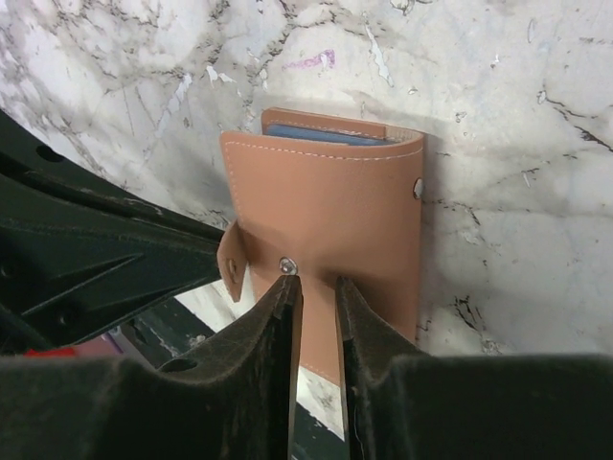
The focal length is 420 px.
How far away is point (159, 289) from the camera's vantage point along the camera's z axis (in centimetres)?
17.5

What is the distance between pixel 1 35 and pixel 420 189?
41.9 cm

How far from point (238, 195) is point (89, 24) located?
0.177m

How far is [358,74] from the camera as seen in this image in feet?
0.444

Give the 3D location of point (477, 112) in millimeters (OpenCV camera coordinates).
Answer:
(48, -33, 113)

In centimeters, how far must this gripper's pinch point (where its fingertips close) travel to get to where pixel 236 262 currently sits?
3.7

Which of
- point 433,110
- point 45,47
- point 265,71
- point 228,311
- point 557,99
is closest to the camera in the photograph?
point 557,99

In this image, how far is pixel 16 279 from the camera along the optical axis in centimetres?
15.8

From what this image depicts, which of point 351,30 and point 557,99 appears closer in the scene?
point 557,99

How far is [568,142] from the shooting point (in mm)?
99

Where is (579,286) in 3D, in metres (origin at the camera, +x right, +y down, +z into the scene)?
(0.076, 0.015, 0.110)

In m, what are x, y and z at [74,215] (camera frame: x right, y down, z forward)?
(-0.081, -0.005, 0.150)

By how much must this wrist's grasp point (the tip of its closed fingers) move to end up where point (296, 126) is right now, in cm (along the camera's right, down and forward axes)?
(-0.8, -5.9, 0.7)

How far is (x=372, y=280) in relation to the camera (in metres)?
0.141

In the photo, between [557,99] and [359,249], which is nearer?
[557,99]

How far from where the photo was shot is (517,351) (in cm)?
13.1

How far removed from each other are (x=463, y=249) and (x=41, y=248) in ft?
0.490

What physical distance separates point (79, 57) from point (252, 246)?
209 millimetres

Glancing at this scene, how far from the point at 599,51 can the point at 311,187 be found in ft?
0.275

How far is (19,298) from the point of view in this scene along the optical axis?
0.158 meters

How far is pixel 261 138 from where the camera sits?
0.461 ft

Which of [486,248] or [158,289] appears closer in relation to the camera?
[486,248]

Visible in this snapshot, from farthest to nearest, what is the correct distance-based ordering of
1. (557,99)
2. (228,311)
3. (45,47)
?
(45,47) > (228,311) > (557,99)

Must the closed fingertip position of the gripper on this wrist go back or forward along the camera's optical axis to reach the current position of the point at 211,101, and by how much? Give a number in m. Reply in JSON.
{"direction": "forward", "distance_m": 0.048}

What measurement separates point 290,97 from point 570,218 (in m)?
0.106

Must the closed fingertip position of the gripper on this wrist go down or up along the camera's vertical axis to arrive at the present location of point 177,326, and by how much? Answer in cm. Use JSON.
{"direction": "down", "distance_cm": 5.8}

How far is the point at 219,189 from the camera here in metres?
0.220
